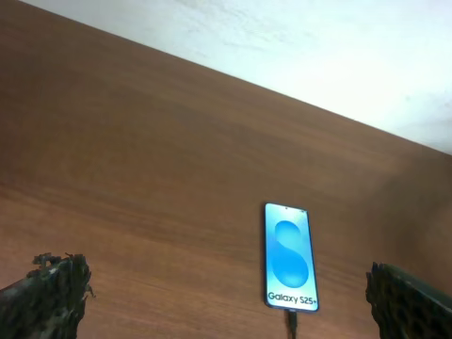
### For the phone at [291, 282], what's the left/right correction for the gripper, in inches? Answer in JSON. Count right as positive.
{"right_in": 3.1}

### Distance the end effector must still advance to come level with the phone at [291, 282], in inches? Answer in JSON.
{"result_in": 9.2}

